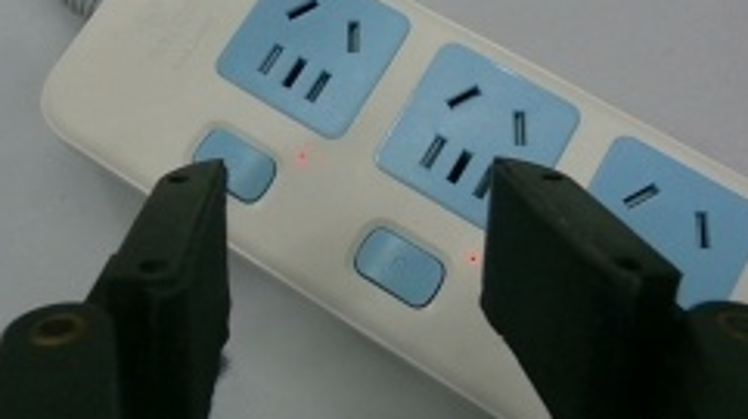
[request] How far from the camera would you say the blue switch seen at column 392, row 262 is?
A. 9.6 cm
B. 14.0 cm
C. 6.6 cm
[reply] B.
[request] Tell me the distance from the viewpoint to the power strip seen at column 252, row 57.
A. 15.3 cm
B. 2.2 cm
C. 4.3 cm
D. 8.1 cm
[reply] A.
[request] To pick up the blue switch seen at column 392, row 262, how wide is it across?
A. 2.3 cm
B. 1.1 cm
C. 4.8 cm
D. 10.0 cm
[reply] B.
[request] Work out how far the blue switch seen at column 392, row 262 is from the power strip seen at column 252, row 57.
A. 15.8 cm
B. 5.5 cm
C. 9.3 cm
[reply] B.
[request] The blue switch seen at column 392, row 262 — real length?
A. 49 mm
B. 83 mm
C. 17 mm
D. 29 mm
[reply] C.
